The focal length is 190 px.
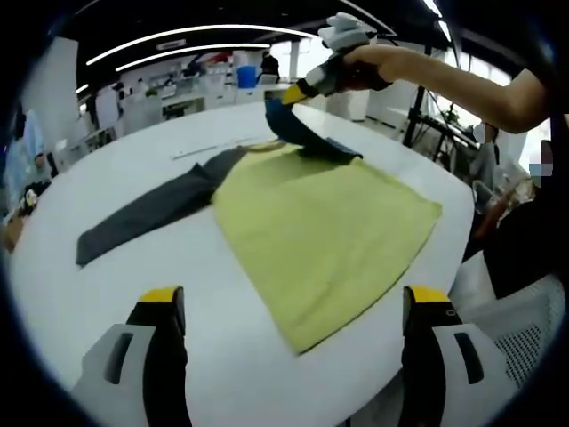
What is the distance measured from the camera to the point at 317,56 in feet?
13.381

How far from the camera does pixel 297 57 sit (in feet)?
14.812

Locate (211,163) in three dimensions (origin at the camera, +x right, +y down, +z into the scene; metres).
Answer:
(-0.175, -0.100, 0.373)

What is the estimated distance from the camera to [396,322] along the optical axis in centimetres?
15.3

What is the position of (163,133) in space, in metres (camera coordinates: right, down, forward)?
(-0.518, -0.302, 0.583)

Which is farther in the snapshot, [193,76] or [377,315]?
[193,76]

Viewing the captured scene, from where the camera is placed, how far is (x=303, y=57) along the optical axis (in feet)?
14.455

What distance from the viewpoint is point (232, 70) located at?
452.8 cm

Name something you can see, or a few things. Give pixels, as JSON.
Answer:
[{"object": "brown neck band", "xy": [264, 146]}, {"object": "round white table", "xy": [107, 294]}]

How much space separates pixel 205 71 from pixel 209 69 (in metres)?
0.125

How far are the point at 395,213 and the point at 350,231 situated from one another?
104mm

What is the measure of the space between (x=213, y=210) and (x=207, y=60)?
6.584 metres

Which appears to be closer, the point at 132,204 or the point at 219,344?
the point at 219,344

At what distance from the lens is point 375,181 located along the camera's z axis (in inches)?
14.20

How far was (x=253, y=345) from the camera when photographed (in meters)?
0.136

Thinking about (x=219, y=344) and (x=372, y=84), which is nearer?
(x=219, y=344)

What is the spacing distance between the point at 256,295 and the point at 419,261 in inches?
8.59

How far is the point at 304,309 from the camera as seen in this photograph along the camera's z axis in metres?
0.168
